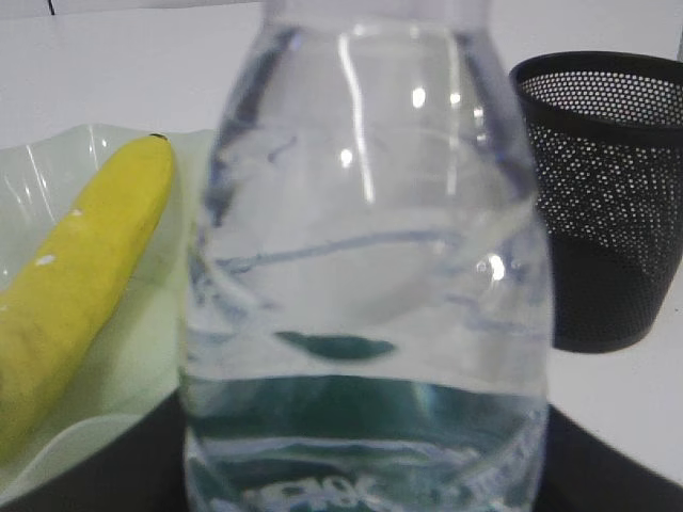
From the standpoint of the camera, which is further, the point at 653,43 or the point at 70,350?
the point at 653,43

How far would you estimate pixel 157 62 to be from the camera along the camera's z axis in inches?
22.41

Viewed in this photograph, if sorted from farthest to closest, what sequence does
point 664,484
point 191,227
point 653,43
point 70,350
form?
point 653,43 > point 191,227 > point 70,350 > point 664,484

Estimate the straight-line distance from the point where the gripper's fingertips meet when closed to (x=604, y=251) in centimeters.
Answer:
12.7

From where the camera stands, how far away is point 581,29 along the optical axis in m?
0.648

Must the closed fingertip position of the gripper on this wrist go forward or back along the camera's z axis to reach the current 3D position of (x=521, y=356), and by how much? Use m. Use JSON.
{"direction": "forward", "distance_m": 0.105}

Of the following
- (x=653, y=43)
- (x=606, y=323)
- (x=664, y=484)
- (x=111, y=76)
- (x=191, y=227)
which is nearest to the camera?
(x=664, y=484)

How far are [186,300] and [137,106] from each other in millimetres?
279

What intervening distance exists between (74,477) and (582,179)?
0.175 m

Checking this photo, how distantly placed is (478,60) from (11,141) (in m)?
0.428

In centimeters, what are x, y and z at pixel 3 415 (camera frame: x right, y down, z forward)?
(-10.1, 5.3, 15.8)

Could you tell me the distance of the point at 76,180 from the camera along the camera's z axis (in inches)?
11.20

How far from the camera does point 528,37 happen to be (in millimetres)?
621

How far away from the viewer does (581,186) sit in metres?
0.187

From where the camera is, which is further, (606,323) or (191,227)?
(191,227)

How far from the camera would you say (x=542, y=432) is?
0.081 m

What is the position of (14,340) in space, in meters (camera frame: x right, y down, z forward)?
(-0.111, 0.035, 0.179)

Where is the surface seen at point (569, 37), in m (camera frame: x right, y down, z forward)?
(0.266, -0.234, 0.619)

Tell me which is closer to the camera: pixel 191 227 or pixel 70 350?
pixel 70 350

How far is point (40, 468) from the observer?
128 mm

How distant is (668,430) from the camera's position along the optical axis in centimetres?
19.3

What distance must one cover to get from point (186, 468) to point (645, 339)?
21.9 centimetres

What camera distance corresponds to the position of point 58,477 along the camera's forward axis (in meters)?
0.069

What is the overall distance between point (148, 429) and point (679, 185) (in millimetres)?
181

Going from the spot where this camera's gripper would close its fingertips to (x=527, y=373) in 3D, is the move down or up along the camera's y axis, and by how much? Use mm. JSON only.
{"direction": "down", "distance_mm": 24}

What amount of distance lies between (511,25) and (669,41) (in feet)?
0.585

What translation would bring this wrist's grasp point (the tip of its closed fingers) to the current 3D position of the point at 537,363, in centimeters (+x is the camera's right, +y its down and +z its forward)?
(8.0, 2.1, 10.2)
